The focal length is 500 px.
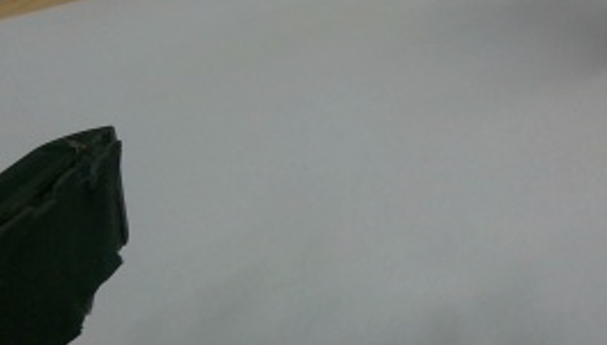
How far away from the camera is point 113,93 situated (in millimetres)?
290

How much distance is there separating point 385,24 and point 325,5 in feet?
0.168

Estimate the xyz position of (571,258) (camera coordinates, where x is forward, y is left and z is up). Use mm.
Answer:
(192, -104, -33)

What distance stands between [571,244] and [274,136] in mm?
142

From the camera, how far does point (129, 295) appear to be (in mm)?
194

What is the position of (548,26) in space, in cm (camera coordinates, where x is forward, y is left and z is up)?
(31.5, -16.1, 9.6)

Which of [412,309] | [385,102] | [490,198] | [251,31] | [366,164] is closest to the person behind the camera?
[412,309]

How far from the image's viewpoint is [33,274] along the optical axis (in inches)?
2.67

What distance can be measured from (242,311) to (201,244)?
0.036 metres

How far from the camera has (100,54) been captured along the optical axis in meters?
0.322

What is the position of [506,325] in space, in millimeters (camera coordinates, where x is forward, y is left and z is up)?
(175, -71, -53)

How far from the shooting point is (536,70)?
281 millimetres

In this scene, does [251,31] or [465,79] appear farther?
[251,31]

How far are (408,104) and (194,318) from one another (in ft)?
0.501

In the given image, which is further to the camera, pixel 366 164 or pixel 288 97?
pixel 288 97

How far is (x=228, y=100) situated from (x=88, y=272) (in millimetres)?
206

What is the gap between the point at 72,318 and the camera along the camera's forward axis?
78mm

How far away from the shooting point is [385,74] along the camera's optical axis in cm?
28.6

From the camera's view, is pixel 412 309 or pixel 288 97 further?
pixel 288 97

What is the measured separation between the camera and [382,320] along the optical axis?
180 mm

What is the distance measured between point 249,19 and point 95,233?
28.8 centimetres

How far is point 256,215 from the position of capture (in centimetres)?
21.8

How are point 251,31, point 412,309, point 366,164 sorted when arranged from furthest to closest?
point 251,31
point 366,164
point 412,309
